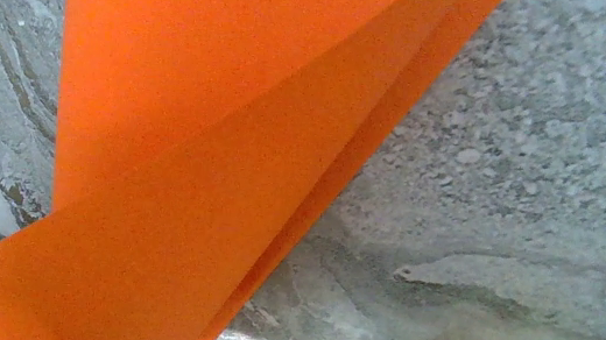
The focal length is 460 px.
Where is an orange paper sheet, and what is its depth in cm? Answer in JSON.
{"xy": [239, 68], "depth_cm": 8.6}
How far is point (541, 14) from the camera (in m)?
0.07
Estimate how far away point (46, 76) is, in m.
0.11
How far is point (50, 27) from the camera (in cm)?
10.6
